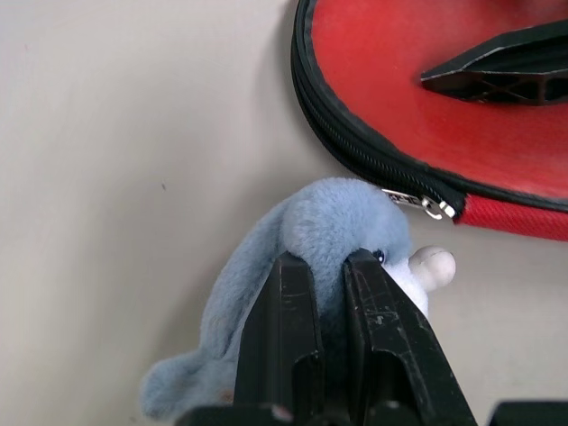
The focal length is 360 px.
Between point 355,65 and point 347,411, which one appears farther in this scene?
point 355,65

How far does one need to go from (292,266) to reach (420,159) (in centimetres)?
6.9

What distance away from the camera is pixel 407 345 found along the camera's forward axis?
2.37 inches

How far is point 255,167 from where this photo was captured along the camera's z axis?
0.530ft

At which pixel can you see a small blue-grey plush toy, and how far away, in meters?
(325, 219), 0.086 meters

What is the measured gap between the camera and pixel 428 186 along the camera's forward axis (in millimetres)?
116

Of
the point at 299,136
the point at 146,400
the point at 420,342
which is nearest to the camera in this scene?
the point at 420,342

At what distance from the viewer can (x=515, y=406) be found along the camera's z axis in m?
0.048

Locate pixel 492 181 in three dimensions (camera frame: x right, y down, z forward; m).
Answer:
(0.068, -0.010, 0.114)

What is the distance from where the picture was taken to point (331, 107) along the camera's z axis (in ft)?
0.444

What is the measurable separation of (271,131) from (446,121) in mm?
75

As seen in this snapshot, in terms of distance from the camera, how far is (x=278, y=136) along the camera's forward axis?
16.5 cm

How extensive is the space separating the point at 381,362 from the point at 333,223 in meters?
0.035

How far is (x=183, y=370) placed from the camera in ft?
0.311

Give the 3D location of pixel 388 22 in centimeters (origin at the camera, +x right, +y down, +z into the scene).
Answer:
(4.7, -8.5, 15.7)

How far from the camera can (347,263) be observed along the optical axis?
0.270 feet

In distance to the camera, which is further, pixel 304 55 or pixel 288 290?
pixel 304 55

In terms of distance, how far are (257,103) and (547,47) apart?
0.381 feet
